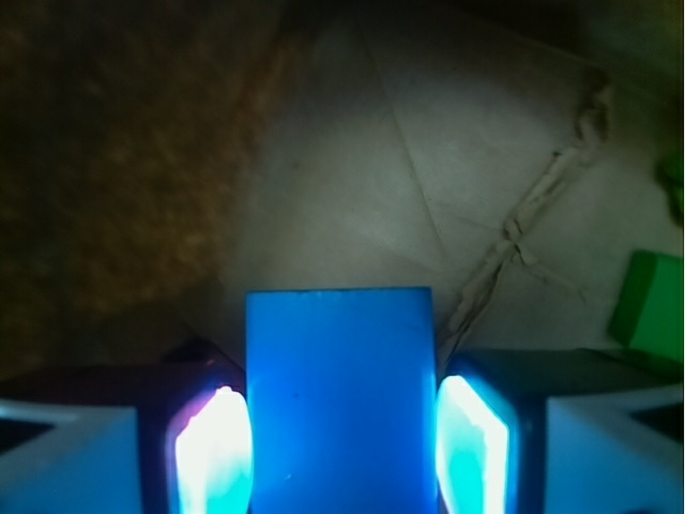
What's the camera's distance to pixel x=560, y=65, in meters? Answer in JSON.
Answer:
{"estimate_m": 0.108}
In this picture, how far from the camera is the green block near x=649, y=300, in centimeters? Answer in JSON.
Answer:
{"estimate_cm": 10.0}
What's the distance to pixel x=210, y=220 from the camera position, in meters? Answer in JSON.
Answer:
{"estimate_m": 0.143}
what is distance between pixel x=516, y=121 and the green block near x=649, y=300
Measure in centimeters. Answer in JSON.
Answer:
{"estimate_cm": 7.0}
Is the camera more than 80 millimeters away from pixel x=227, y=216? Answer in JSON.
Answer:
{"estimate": true}
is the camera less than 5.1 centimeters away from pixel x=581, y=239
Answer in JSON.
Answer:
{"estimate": false}
